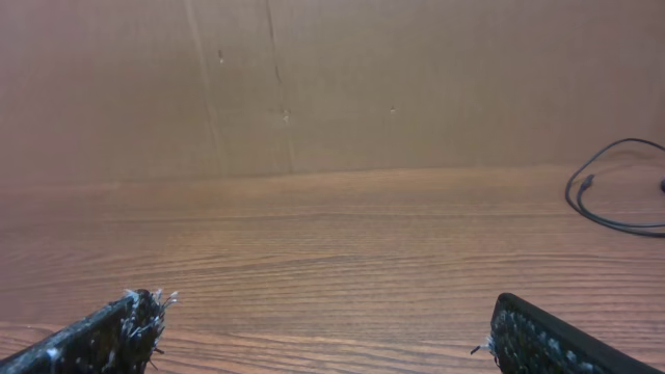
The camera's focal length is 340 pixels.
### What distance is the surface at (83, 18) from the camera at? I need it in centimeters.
I'd estimate 58.9 centimeters.

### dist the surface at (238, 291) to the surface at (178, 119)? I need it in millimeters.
It's about 413 millimeters.

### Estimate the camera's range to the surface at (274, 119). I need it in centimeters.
Estimated at 62.2 centimeters.

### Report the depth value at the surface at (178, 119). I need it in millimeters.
Somewhere near 649 millimeters.

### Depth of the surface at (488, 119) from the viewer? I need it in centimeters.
Its depth is about 56.7 centimeters.

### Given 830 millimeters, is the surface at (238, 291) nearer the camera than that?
yes

